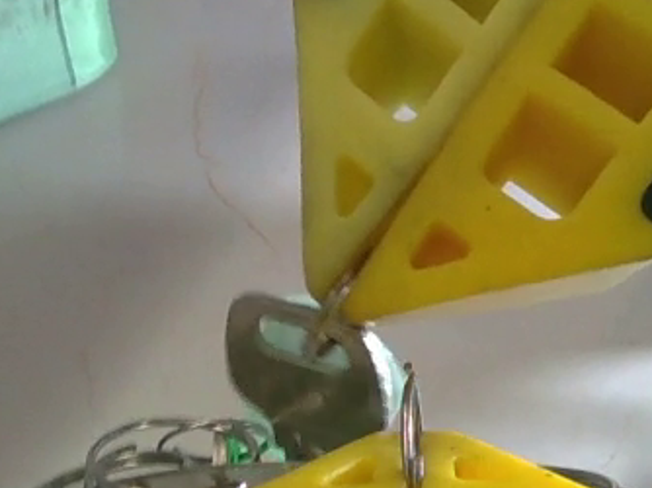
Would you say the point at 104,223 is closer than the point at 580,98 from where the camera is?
No

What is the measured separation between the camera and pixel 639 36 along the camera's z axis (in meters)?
0.070

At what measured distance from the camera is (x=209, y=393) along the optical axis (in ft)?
1.101

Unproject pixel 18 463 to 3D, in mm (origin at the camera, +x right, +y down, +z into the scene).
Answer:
(-116, 83, 311)

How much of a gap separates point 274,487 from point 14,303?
0.311m

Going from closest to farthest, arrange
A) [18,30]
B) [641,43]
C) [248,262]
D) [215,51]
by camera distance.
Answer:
[641,43] → [248,262] → [18,30] → [215,51]

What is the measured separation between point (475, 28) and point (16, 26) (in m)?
0.393

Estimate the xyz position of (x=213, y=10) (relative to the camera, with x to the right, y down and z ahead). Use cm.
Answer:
(-7.9, -16.5, 54.3)

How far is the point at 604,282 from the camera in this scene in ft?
0.259

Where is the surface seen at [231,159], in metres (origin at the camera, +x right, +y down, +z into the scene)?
(-0.052, -0.048, 0.437)

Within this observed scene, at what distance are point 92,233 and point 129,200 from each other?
2.8 cm

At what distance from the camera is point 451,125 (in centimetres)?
7.8

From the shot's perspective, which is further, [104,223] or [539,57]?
[104,223]

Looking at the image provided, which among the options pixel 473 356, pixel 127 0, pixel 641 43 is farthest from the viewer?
pixel 127 0

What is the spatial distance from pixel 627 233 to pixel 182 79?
0.443 metres

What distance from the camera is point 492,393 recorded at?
0.342m

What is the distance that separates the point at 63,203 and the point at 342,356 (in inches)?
13.16

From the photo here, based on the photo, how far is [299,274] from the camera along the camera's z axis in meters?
0.383

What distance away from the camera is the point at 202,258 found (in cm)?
38.6

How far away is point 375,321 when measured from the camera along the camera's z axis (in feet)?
0.276

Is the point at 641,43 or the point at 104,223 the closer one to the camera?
the point at 641,43

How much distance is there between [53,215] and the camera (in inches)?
15.74

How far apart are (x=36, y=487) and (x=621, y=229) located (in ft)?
0.935
